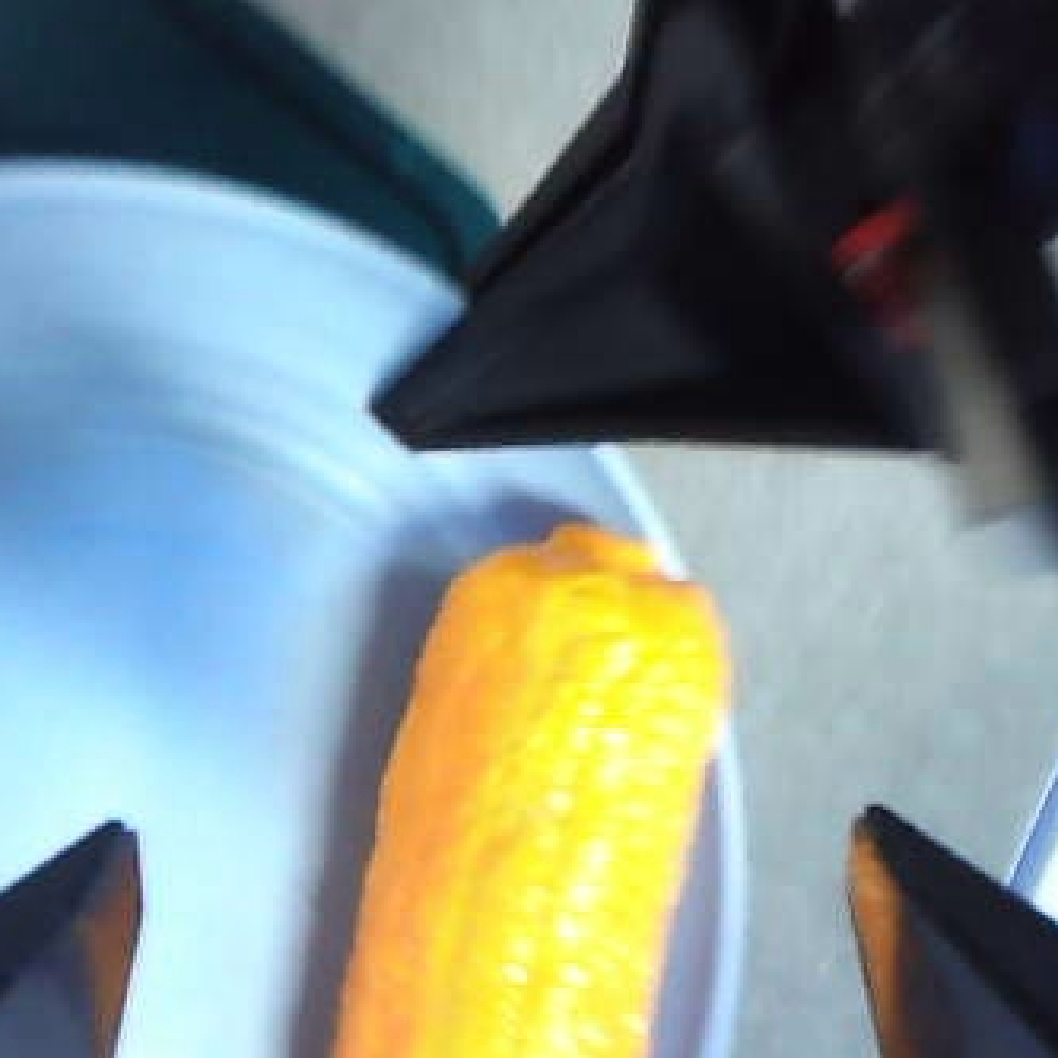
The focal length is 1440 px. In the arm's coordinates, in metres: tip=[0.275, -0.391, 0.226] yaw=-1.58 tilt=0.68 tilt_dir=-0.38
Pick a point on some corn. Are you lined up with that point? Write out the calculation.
Corn: pixel (551, 757)
Spot straight below the gripper: (243, 890)
Error right in the picture ≈ 0.035 m
Error up in the picture ≈ 0.018 m
Picture right, in the arm's axes = (cos(yaw), sin(yaw)) = (cos(-1.58), sin(-1.58)) = (-0.009, -1.000)
Picture up, in the arm's axes = (-sin(yaw), cos(yaw)) = (1.000, -0.009)
Move = error right × picture right + error up × picture up = 0.035 × (-0.009, -1.000) + 0.018 × (1.000, -0.009) = (0.018, -0.035) m
Goal = tip + move = (0.275, -0.391) + (0.018, -0.035) = (0.293, -0.426) m
Distance to move = √(0.018² + (-0.035)²) = 0.039 m
Lined up (within 0.02 m)? 0.039 ≥ 0.02, so no
